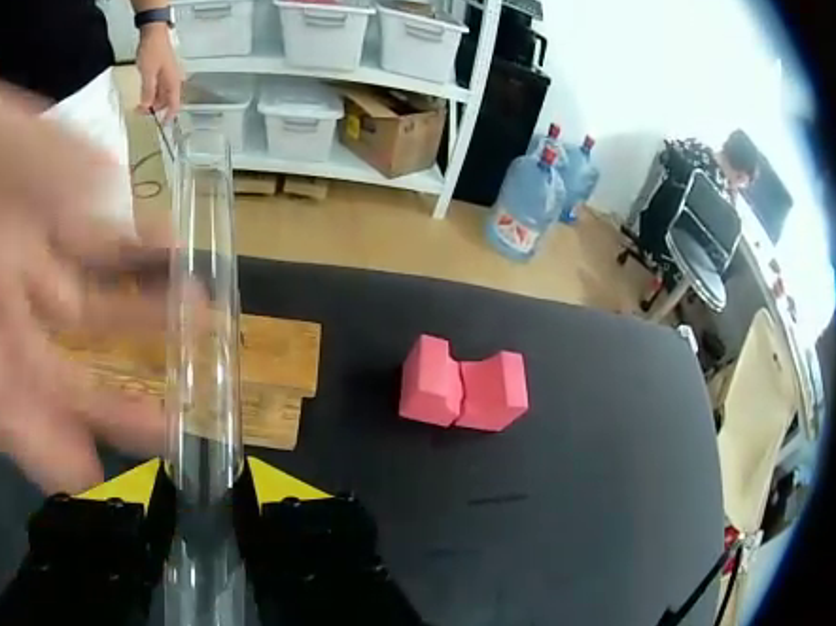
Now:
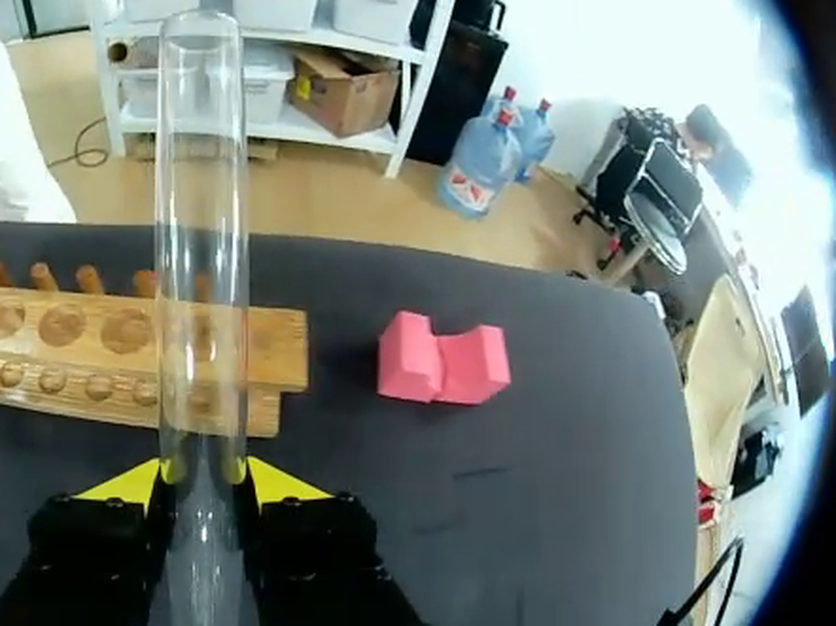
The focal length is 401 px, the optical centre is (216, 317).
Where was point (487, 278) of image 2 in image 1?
[515, 309]
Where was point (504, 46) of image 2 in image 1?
[546, 82]
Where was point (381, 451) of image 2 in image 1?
[397, 471]
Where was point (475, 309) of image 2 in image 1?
[502, 338]
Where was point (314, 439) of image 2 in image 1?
[334, 456]
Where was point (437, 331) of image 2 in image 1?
[459, 356]
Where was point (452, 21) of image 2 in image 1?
[495, 58]
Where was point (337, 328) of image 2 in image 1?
[366, 352]
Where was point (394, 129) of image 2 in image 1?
[441, 169]
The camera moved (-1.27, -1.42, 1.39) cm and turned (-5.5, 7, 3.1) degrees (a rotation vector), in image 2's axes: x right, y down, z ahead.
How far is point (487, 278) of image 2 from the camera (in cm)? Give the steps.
In image 1: (515, 309)
Lens distortion: too large to triangulate
Depth ≈ 29.1 cm
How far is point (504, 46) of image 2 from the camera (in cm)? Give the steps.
In image 1: (546, 82)
Lens distortion: too large to triangulate
Depth ≈ 96.2 cm
